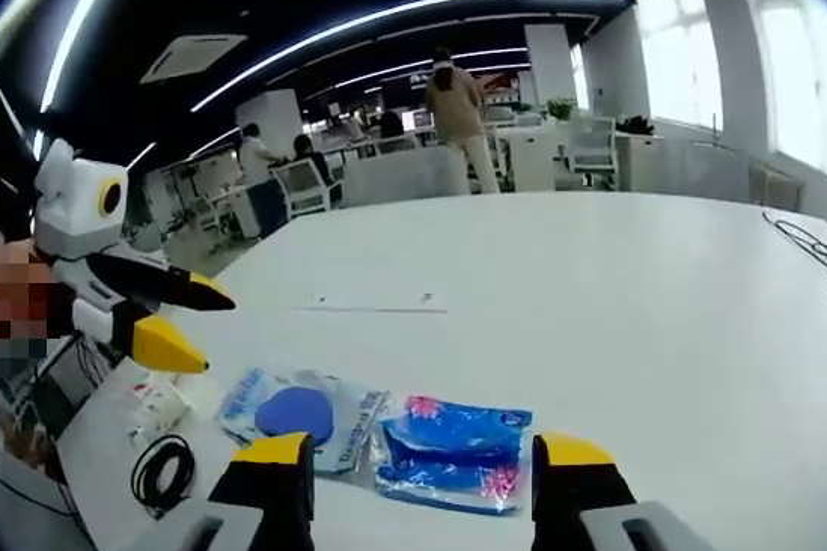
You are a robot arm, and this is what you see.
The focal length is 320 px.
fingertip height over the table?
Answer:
0.155 m
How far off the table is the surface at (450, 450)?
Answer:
0.026 m
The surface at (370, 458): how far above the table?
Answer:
0.025 m
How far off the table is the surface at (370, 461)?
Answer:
0.023 m
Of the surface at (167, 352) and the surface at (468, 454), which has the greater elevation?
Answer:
the surface at (167, 352)
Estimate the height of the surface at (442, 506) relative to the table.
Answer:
0.000 m
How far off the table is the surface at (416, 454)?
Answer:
0.018 m
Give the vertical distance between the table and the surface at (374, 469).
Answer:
0.018 m
